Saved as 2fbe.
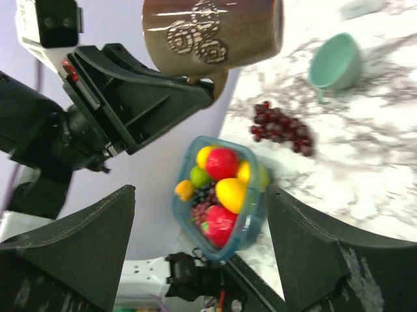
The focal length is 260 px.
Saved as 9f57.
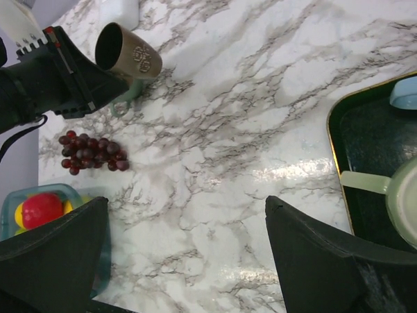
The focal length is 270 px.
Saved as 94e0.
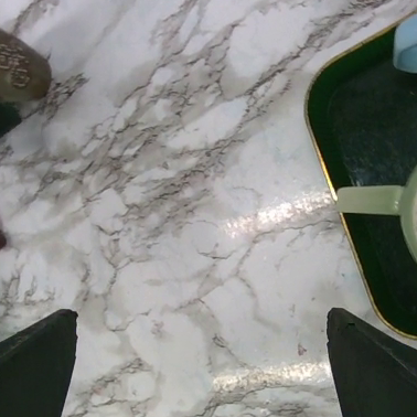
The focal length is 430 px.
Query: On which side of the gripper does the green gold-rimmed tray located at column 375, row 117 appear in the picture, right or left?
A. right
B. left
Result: A.
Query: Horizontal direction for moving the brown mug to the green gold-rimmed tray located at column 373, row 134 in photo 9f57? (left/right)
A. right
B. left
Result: A.
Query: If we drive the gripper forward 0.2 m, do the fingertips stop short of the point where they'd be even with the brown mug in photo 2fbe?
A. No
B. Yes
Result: A.
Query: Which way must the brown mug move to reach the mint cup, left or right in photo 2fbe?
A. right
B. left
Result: A.
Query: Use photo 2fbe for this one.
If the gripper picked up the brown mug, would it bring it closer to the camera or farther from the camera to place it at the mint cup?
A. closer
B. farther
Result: B.
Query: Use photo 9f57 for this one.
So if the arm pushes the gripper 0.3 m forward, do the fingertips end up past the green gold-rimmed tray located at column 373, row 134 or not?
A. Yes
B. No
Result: A.
